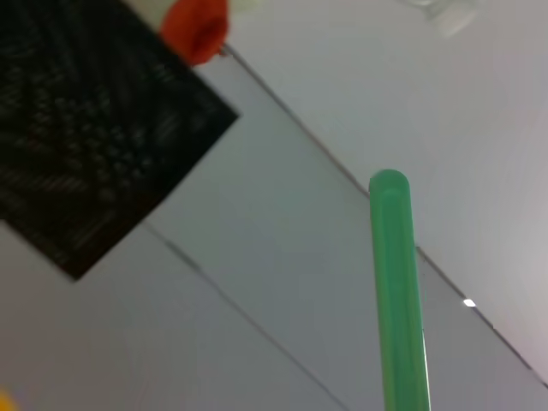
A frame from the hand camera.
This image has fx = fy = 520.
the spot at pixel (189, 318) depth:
53.1 cm
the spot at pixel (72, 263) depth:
20.4 cm
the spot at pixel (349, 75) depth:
82.5 cm
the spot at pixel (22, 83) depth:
18.0 cm
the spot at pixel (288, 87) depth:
86.0 cm
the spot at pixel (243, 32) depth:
83.3 cm
